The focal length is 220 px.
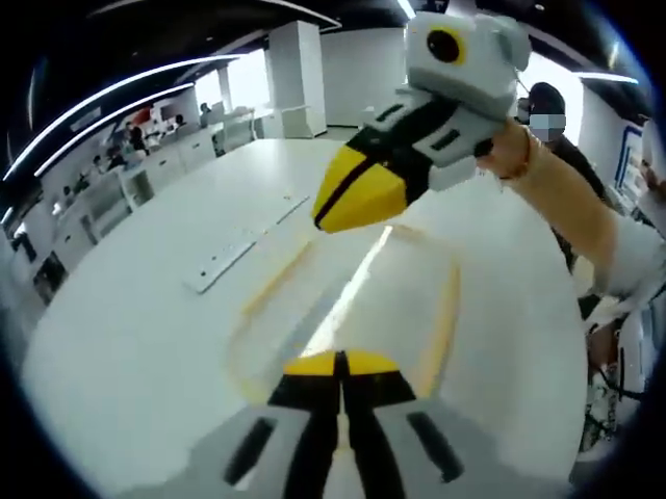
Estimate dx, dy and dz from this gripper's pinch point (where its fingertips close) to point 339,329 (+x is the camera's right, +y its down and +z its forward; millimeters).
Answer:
(5, 35, 101)

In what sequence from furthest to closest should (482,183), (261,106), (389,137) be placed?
(261,106)
(482,183)
(389,137)

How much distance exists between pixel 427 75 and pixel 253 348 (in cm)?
29.6

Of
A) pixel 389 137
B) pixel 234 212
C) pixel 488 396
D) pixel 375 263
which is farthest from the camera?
pixel 234 212

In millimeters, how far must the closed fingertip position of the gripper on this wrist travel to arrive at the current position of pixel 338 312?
119

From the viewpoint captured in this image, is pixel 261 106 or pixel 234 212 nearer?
pixel 234 212

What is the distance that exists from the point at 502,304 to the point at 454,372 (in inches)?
4.89

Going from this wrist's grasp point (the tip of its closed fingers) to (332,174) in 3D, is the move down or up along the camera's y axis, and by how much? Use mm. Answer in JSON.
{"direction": "up", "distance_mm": 94}

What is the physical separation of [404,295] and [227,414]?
9.43 inches

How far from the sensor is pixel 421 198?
0.43m

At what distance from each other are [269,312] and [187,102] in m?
6.10

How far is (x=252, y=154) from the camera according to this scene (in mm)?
777

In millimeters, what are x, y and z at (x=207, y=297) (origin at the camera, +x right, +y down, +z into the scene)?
(-179, 67, 260)

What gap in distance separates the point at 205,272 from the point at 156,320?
0.11 metres

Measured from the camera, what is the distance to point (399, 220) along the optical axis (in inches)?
14.64

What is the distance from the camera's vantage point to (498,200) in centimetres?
43.4

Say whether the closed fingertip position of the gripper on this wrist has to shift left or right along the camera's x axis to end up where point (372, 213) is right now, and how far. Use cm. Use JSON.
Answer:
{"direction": "right", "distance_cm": 2.1}

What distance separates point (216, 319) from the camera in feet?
0.77

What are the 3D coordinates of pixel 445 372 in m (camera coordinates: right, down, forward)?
(0.108, 0.124, 0.175)

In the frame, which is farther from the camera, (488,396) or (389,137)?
(488,396)

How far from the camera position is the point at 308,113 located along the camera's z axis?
11.896 ft

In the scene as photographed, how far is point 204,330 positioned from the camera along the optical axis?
22.2cm

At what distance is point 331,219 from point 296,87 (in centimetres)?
457.0

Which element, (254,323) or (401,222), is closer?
(254,323)

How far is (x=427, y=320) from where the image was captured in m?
0.22

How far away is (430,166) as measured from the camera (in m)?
0.10

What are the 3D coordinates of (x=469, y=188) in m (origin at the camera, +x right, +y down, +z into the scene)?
(0.337, -0.154, 0.472)
